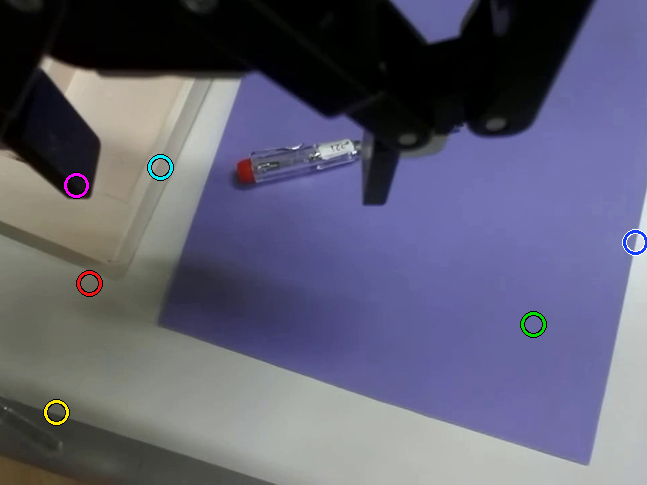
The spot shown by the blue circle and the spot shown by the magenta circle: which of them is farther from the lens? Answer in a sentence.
From the camera's viewpoint, the farther of the spot shown by the blue circle and the spot shown by the magenta circle is the spot shown by the blue circle.
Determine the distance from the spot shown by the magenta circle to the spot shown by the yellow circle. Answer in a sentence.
distance from the spot shown by the magenta circle to the spot shown by the yellow circle is roughly 0.205 m
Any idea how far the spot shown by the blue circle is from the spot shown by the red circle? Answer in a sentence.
The distance from the spot shown by the blue circle to the spot shown by the red circle is 0.329 m.
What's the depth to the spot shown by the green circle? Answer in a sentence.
The spot shown by the green circle has a depth from the camera of 0.290 m.
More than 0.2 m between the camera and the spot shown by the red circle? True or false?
True.
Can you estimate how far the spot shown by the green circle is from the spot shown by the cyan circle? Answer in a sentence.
The actual distance between the spot shown by the cyan circle and the spot shown by the green circle is close to 0.237 m.
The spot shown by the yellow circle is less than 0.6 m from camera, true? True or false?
True.
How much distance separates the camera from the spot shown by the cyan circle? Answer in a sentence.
The range from the camera to the spot shown by the cyan circle is 0.290 m.
